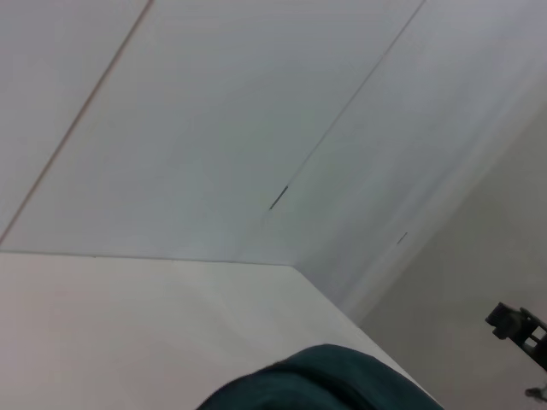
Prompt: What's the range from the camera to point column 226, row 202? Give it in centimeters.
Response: Around 66.3 cm.

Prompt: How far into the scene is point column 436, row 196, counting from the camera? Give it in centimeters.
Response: It's about 143.8 cm away.

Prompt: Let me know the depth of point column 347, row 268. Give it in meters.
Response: Depth: 1.275 m.

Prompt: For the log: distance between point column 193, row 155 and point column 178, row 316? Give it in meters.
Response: The distance is about 0.176 m.

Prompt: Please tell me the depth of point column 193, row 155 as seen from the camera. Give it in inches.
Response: 21.8 in from the camera.

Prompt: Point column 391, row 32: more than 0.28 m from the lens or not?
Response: yes

